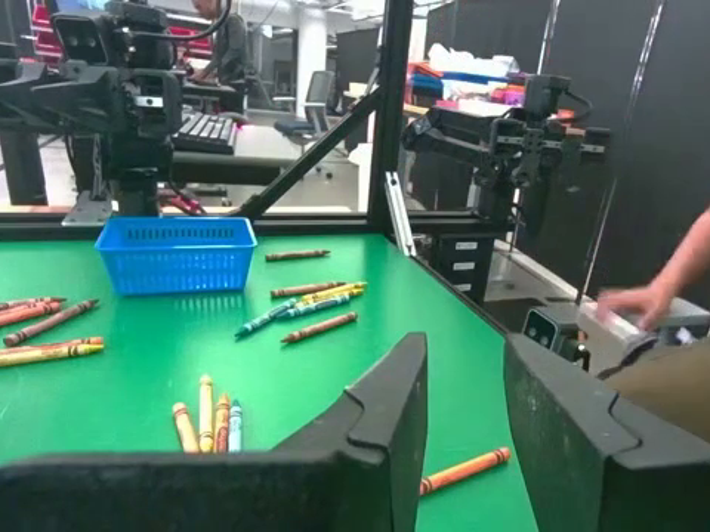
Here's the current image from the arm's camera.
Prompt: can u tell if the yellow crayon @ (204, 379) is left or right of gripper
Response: left

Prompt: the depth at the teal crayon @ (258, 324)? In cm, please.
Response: 46.6 centimetres

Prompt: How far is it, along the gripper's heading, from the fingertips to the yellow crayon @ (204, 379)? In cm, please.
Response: 22.1 centimetres

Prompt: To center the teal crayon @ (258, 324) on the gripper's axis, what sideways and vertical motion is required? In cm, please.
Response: 17.3 centimetres left, 15.3 centimetres down

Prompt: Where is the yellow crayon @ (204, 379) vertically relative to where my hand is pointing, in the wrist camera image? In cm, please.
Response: 14.9 centimetres down

